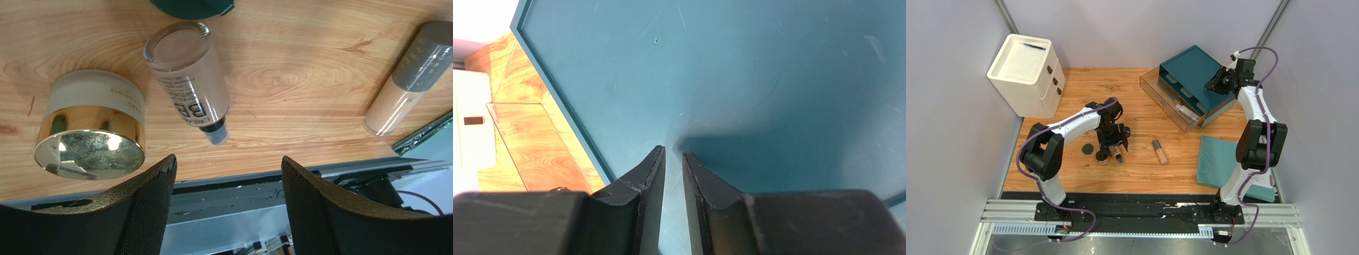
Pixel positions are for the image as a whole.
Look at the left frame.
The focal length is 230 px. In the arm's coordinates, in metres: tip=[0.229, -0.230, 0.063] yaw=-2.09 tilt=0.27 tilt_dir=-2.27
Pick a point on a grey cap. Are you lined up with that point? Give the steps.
Grey cap: pixel (409, 79)
Where the gripper would land: (210, 98)
Error right in the image ≈ 0.160 m
Error up in the image ≈ 0.008 m
Image right, in the arm's axes = (cos(yaw), sin(yaw)) = (cos(-2.09), sin(-2.09)) = (-0.496, -0.868)
Image up, in the arm's axes = (-sin(yaw), cos(yaw)) = (0.868, -0.496)
Move = error right × image right + error up × image up = 0.160 × (-0.496, -0.868) + 0.008 × (0.868, -0.496) = (-0.072, -0.143) m
Target = tip + move = (0.229, -0.230) + (-0.072, -0.143) = (0.157, -0.373) m
Length of the move = √((-0.072)² + (-0.143)²) = 0.160 m
Lined up (within 0.02 m)? 0.160 ≥ 0.02, so no
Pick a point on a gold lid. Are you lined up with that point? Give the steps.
Gold lid: pixel (90, 125)
Where the gripper would land: (210, 98)
Error right in the image ≈ -0.068 m
Error up in the image ≈ 0.041 m (as if seen from straight overhead; perspective puts the point's pixel below the landing spot)
Image right, in the arm's axes = (cos(yaw), sin(yaw)) = (cos(-2.09), sin(-2.09)) = (-0.496, -0.868)
Image up, in the arm's axes = (-sin(yaw), cos(yaw)) = (0.868, -0.496)
Move = error right × image right + error up × image up = -0.068 × (-0.496, -0.868) + 0.041 × (0.868, -0.496) = (0.069, 0.039) m
Target = tip + move = (0.229, -0.230) + (0.069, 0.039) = (0.298, -0.191) m
Length of the move = √(0.069² + 0.039²) = 0.079 m
Lined up (within 0.02 m)? 0.079 ≥ 0.02, so no
